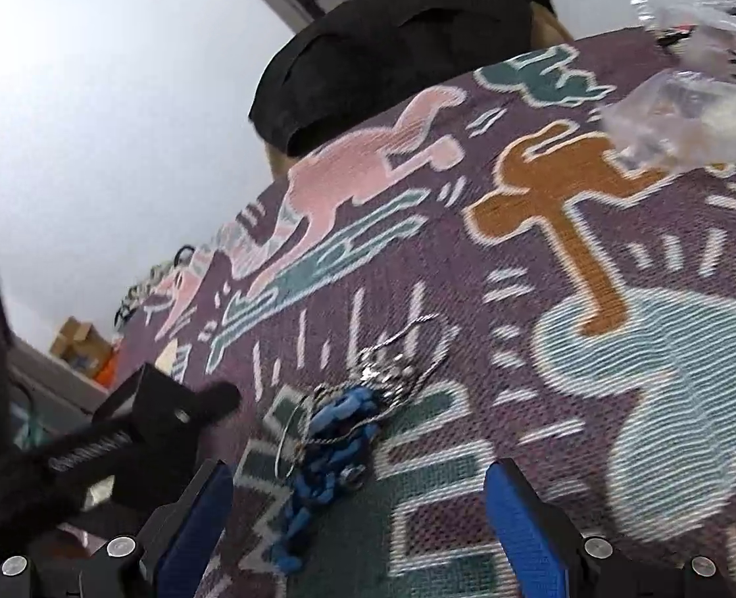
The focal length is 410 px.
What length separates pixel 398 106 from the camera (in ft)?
1.235

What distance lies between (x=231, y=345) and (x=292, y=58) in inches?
19.15

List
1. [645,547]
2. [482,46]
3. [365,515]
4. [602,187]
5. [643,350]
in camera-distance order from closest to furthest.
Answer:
1. [645,547]
2. [643,350]
3. [365,515]
4. [602,187]
5. [482,46]

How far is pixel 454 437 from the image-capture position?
161mm

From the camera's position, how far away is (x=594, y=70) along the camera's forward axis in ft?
0.918

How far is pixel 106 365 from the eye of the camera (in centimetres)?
219.6

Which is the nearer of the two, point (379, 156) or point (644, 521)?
point (644, 521)

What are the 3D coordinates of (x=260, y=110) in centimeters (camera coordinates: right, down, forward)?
(-16.7, -31.0, 59.0)

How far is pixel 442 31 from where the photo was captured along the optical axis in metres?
0.452

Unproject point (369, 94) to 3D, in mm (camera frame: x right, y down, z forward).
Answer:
(4, -301, 540)

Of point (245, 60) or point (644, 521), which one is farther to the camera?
point (245, 60)

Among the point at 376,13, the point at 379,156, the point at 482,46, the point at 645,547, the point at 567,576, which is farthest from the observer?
the point at 376,13

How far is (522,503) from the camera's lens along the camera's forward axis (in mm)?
85

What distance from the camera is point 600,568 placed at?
0.194 feet

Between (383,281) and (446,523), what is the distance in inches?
6.23

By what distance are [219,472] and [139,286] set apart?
2053mm

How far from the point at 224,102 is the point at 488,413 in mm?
1669

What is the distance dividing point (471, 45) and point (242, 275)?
406 millimetres

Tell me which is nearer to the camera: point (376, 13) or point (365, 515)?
point (365, 515)

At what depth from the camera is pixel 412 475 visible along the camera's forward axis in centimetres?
16.0

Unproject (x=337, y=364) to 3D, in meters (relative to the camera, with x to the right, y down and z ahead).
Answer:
(-0.018, 0.038, 0.235)

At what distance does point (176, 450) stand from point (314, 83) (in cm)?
51.6

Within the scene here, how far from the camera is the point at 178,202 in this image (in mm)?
1709
